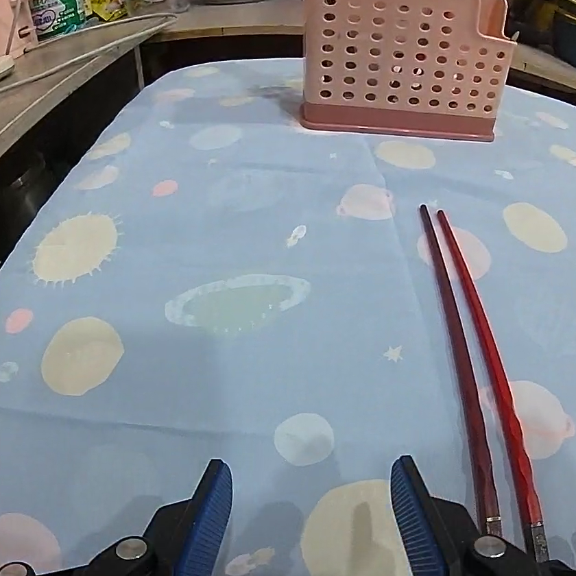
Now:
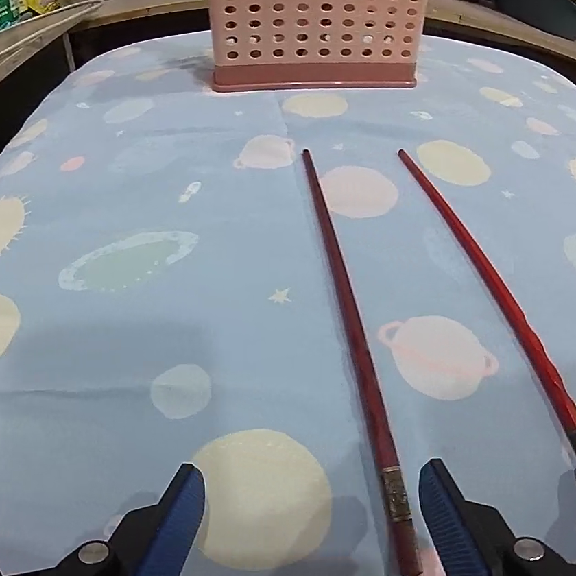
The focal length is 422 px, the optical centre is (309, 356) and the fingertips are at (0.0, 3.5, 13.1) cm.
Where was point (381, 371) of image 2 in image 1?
[486, 429]
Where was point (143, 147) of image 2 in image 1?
[239, 180]
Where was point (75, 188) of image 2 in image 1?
[170, 214]
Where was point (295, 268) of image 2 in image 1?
[404, 326]
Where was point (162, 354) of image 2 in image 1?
[282, 402]
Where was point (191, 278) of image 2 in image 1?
[306, 327]
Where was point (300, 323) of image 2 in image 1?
[412, 381]
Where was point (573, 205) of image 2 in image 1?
out of view
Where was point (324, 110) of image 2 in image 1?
[414, 161]
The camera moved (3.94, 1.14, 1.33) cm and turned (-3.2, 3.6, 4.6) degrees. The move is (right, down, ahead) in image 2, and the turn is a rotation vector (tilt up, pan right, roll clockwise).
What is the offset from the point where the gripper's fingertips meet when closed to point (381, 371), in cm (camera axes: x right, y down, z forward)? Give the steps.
Match in image 1: (486, 429)
Lens distortion: too large to triangulate
Estimated depth ≈ 16.8 cm
Right of the camera = (x − centre x) × depth / focal length = (381 − 309) × 16.8 / 422 = 2.9 cm
Down from the camera = (y − centre y) × depth / focal length = (371 − 356) × 16.8 / 422 = 0.6 cm
Offset = (right, down, depth) − fingertips = (2.9, 0.6, 16.8) − (0.0, 3.5, 13.1) = (2.9, -2.9, 3.7) cm
Is that point where the fingertips would close? no
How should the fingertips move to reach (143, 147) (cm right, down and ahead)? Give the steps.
Match in image 1: (239, 180)
Lens distortion: too large to triangulate
Estimated depth ≈ 25.2 cm
Right of the camera ≈ -11.5 cm
Down from the camera ≈ -14.6 cm
Offset = (right, down, depth) − fingertips = (-11.5, -14.6, 25.2) − (0.0, 3.5, 13.1) = (-11.5, -18.1, 12.1) cm
Is that point where the fingertips would close? no
